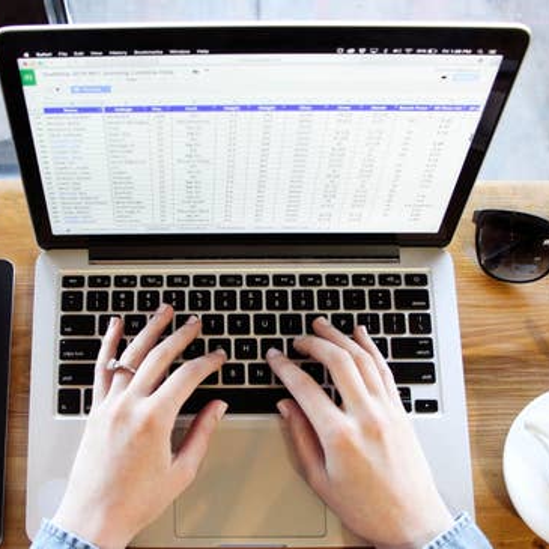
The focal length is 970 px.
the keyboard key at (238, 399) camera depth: 70 centimetres
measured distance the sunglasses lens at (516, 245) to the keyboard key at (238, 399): 25 centimetres
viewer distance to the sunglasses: 74 centimetres
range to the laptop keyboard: 71 centimetres
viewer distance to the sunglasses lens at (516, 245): 74 centimetres
